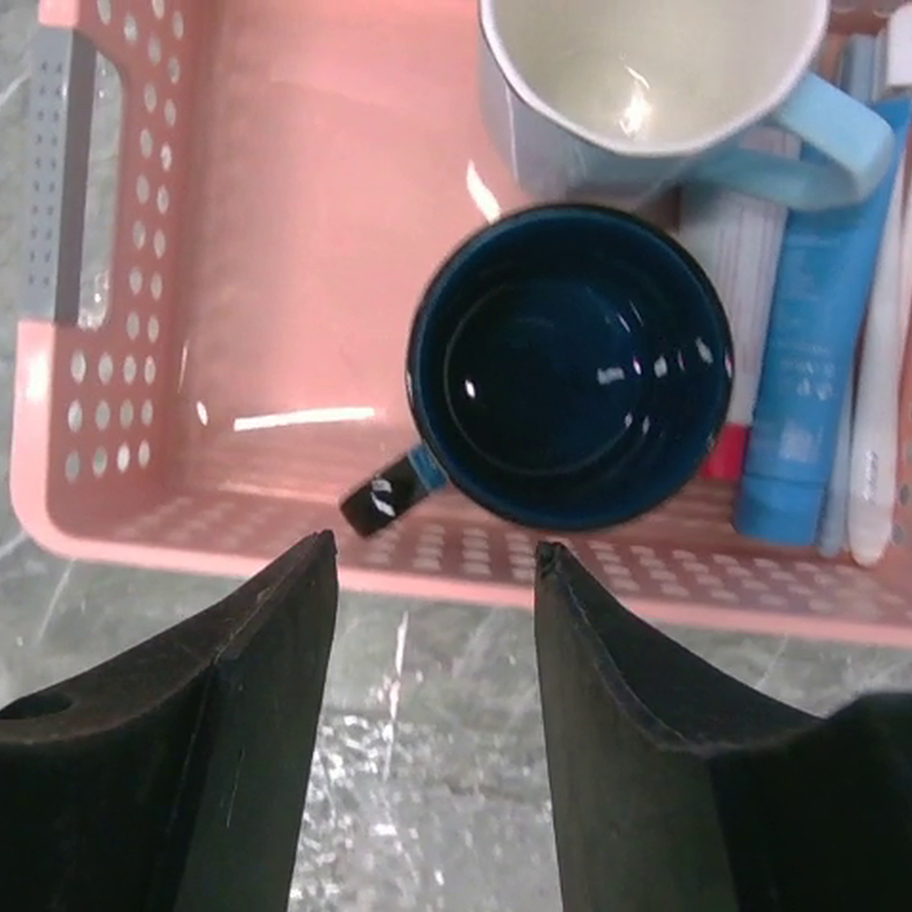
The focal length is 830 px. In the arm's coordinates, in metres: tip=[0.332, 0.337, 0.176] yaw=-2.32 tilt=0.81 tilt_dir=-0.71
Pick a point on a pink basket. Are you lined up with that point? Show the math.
Pink basket: at (212, 407)
Where the gripper would land if lowered vertically: (454, 501)
Gap right in the image ≈ -0.096 m
Gap up in the image ≈ 0.025 m
Image right, in the arm's axes = (cos(yaw), sin(yaw)) = (cos(-2.32), sin(-2.32)) = (-0.681, -0.732)
Image up, in the arm's axes = (-sin(yaw), cos(yaw)) = (0.732, -0.681)
Move = gap right × image right + gap up × image up = -0.096 × (-0.681, -0.732) + 0.025 × (0.732, -0.681) = (0.084, 0.053) m
New position = tip + move = (0.332, 0.337) + (0.084, 0.053) = (0.416, 0.390) m
Distance to move = √(0.084² + 0.053²) = 0.099 m
Lined up (within 0.02 m)? 0.099 ≥ 0.02, so no
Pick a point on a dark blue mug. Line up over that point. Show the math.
Dark blue mug: at (573, 338)
Where the gripper would land if lowered vertically: (454, 501)
Gap right in the image ≈ 0.038 m
Gap up in the image ≈ 0.049 m
Image right, in the arm's axes = (cos(yaw), sin(yaw)) = (cos(-2.32), sin(-2.32)) = (-0.681, -0.732)
Image up, in the arm's axes = (-sin(yaw), cos(yaw)) = (0.732, -0.681)
Move = gap right × image right + gap up × image up = 0.038 × (-0.681, -0.732) + 0.049 × (0.732, -0.681) = (0.010, -0.061) m
New position = tip + move = (0.332, 0.337) + (0.010, -0.061) = (0.342, 0.276) m
Distance to move = √(0.010² + (-0.061)²) = 0.062 m
Lined up before the move (within 0.02 m)? 0.062 ≥ 0.02, so no
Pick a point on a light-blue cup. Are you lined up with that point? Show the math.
Light-blue cup: at (628, 81)
Where the gripper would land if lowered vertically: (454, 501)
Gap right in the image ≈ 0.057 m
Gap up in the image ≈ 0.137 m
Image right, in the arm's axes = (cos(yaw), sin(yaw)) = (cos(-2.32), sin(-2.32)) = (-0.681, -0.732)
Image up, in the arm's axes = (-sin(yaw), cos(yaw)) = (0.732, -0.681)
Move = gap right × image right + gap up × image up = 0.057 × (-0.681, -0.732) + 0.137 × (0.732, -0.681) = (0.061, -0.135) m
New position = tip + move = (0.332, 0.337) + (0.061, -0.135) = (0.393, 0.202) m
Distance to move = √(0.061² + (-0.135)²) = 0.148 m
Lined up (within 0.02 m)? 0.148 ≥ 0.02, so no
